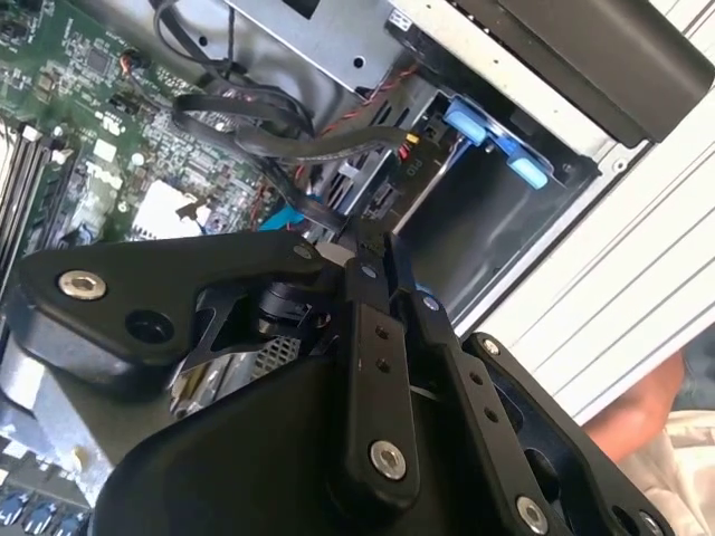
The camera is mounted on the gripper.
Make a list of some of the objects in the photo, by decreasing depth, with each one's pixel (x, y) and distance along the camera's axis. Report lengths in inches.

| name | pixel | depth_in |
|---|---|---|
| green motherboard | [88, 153] | 12.1 |
| blue plastic latch | [521, 162] | 6.7 |
| blue plastic latch | [459, 115] | 6.4 |

